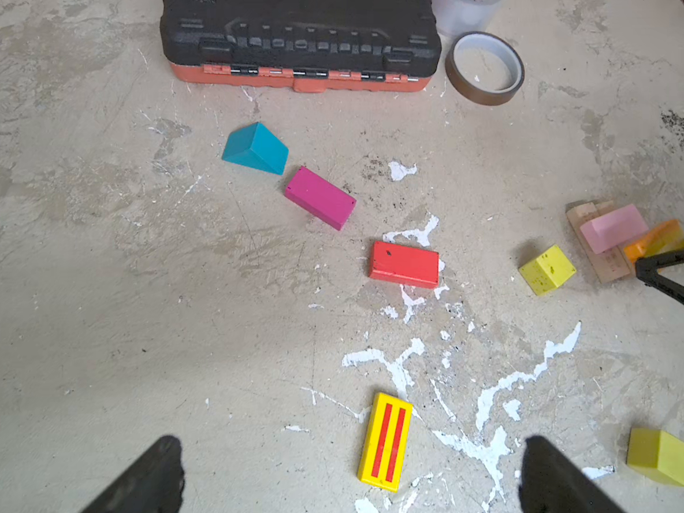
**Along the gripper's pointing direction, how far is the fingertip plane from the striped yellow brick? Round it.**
about 13 centimeters

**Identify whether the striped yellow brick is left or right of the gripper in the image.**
right

